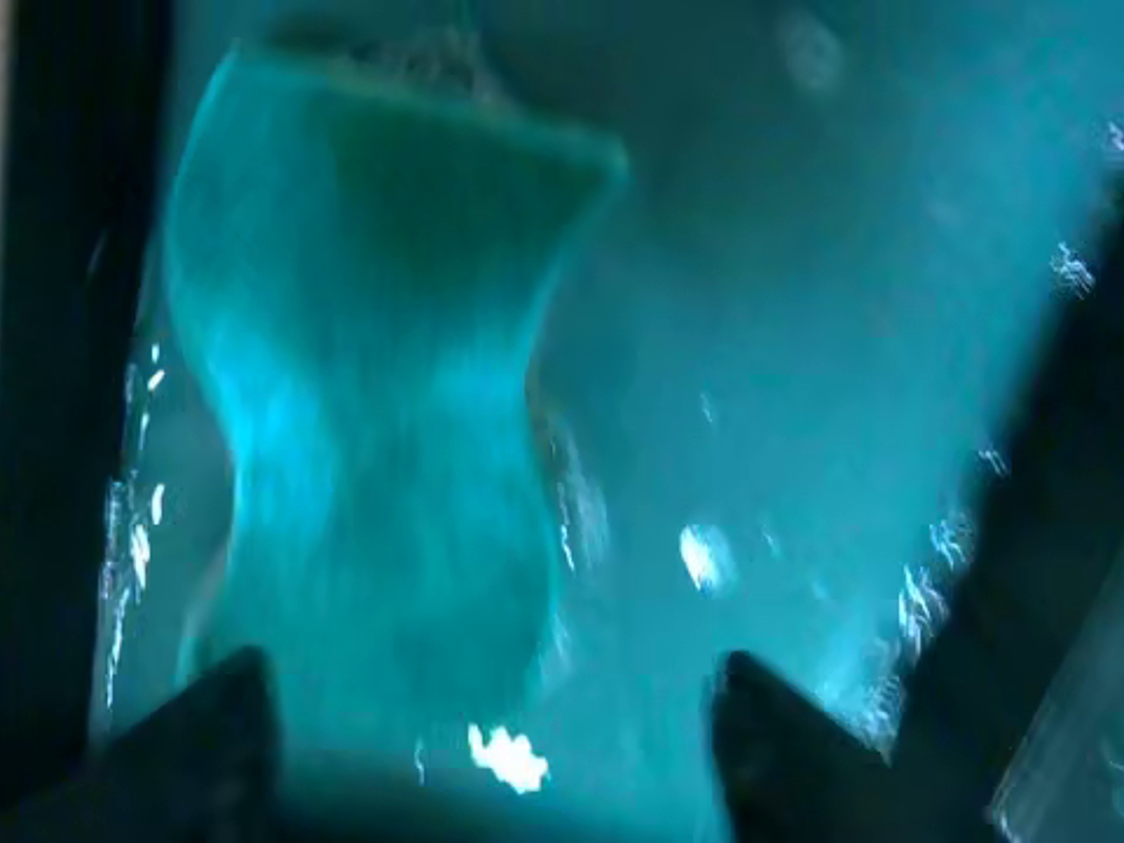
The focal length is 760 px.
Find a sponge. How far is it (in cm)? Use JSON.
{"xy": [382, 422], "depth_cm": 12.8}
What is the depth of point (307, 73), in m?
0.113
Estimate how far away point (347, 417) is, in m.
0.128
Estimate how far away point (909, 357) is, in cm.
15.0
